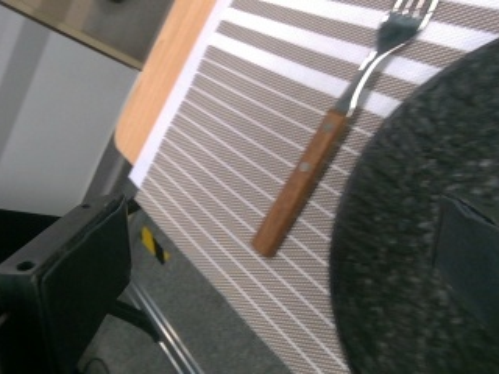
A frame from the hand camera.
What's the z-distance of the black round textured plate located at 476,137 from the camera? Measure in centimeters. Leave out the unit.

14.8

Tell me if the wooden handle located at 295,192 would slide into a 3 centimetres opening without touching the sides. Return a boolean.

True

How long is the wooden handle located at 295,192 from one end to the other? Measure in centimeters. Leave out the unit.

9.7

